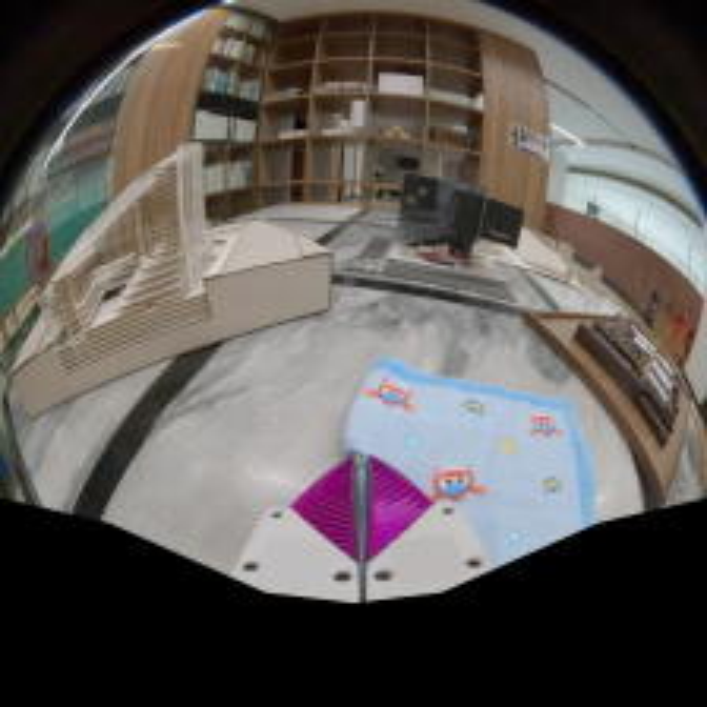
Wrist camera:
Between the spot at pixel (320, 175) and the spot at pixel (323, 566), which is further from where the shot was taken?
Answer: the spot at pixel (320, 175)
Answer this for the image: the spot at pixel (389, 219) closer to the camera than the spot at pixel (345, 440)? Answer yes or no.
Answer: no
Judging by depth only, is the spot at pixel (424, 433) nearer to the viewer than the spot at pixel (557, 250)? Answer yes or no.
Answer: yes
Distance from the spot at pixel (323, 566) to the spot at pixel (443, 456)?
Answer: approximately 17.0 cm
